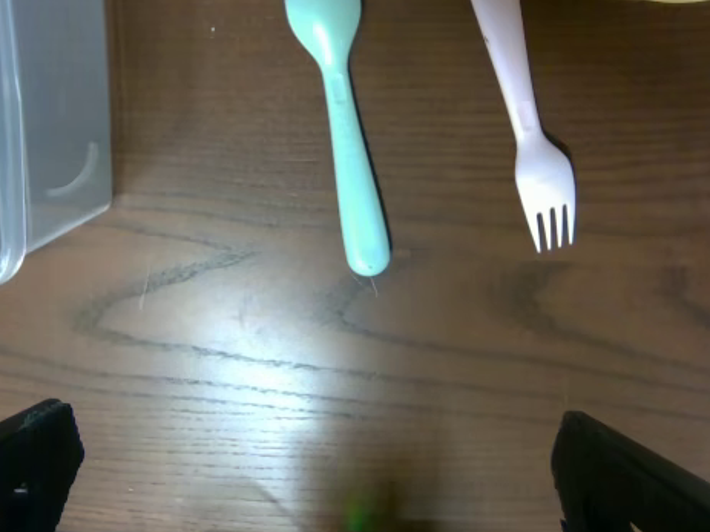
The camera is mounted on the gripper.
Input: I need the actual distance from the surface at (500, 376) to the surface at (494, 494), not the on-screen one. Give it in millimeters. A rough figure will do. Don't use digits.
Output: seventy-eight millimetres
Input: I need the actual distance from the surface at (394, 141) to the surface at (361, 520), not the on-screen one. Give it in millimeters. A rough figure will do. Don't use digits.
Output: two hundred twenty-seven millimetres
Input: I need the actual distance from the surface at (654, 16) to the surface at (500, 282), not the on-screen one. Give it in millimeters. A rough figure will do. Don't use digits.
Output: one hundred thirty-six millimetres
Input: Guess how far the surface at (379, 451) is from the lens. Give it in millimeters. A rough figure will do. Don't use digits.
Output: two hundred ninety-three millimetres
Input: How far does the camera sit from the surface at (500, 282)? Give it in millimeters. A rough figure will do. Don't use digits.
Output: two hundred sixty-five millimetres
